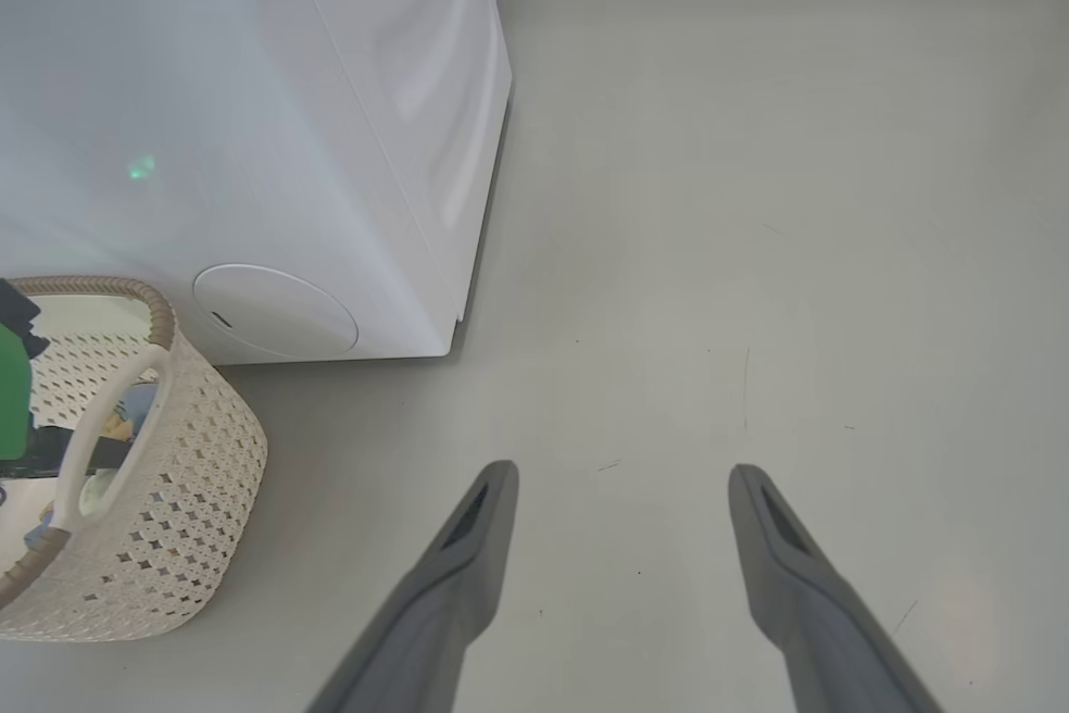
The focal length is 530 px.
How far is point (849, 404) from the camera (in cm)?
36.1
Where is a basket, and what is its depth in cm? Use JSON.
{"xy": [111, 579], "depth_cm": 26.7}
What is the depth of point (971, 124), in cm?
49.8
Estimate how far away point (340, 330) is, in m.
0.378
